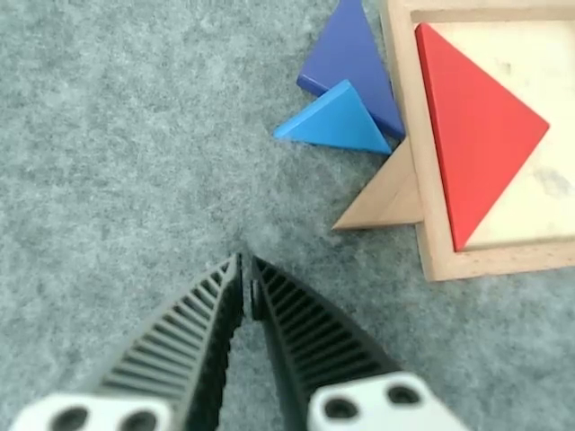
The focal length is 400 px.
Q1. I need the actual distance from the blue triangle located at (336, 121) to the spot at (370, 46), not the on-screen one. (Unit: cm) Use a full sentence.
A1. The straight-line distance between the blue triangle located at (336, 121) and the spot at (370, 46) is 3.8 centimeters.

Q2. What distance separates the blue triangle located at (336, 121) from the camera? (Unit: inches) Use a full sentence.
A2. From the viewpoint of this photo, the blue triangle located at (336, 121) is 6.1 inches away.

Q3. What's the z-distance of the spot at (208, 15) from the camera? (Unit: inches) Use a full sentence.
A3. The camera sees the spot at (208, 15) at a depth of 6.4 inches.

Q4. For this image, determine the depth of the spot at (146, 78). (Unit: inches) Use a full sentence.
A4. From the lens, the spot at (146, 78) is about 6.1 inches away.

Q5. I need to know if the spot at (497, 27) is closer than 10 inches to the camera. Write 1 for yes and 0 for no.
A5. 1

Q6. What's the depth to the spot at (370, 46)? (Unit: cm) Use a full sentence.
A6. From the viewpoint of this photo, the spot at (370, 46) is 16.5 centimeters away.

